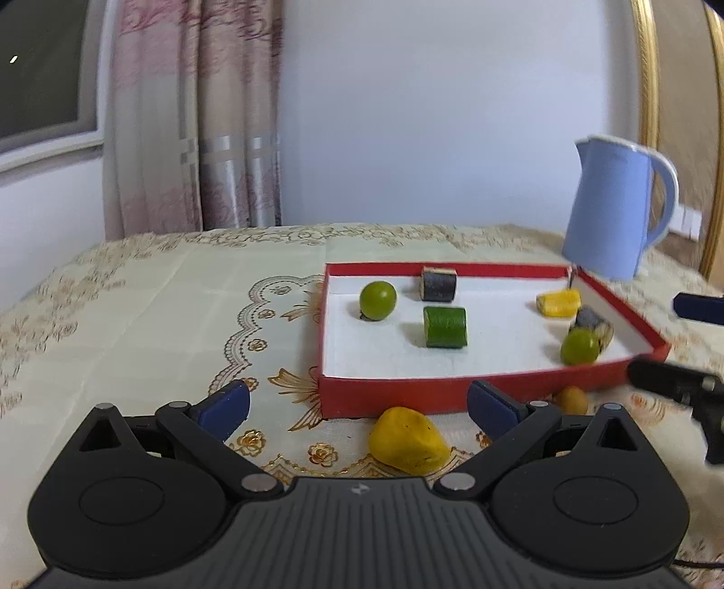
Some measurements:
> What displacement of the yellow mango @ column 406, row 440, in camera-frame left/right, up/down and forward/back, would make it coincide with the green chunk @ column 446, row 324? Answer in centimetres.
right 4.3; up 5.5; forward 9.2
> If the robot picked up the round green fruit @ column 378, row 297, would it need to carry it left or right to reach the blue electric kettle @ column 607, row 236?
right
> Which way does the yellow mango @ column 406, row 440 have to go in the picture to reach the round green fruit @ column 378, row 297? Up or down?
up
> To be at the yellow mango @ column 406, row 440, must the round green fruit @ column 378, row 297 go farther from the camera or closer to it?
closer
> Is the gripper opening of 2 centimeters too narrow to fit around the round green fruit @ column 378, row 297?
yes
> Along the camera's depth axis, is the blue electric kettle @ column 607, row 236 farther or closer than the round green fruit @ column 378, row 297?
farther
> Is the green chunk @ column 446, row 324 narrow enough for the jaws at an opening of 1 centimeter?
no
